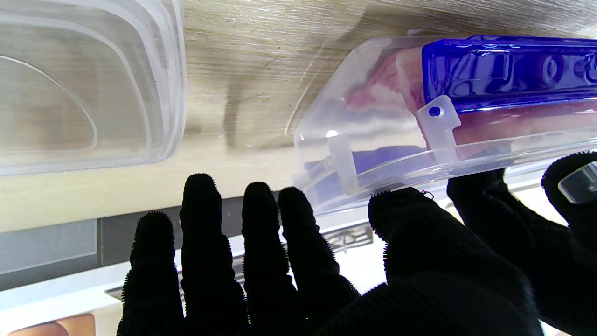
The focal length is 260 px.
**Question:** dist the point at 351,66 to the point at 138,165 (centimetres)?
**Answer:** 18

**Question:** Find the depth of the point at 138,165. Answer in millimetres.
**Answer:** 208

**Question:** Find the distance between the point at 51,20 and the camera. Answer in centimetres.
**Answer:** 8

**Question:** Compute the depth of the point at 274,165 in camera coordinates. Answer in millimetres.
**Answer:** 304

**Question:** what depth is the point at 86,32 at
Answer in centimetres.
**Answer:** 8

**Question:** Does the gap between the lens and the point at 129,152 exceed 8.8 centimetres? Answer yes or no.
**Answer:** Yes.

